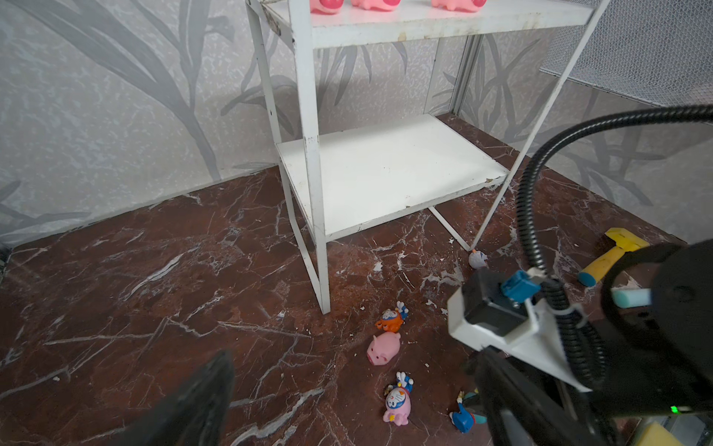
check: width of the pink figurine located at (x=384, y=346) < 2 centimetres? nope
Let me know the depth of the pink figurine located at (x=384, y=346). [centimeters] 32.9
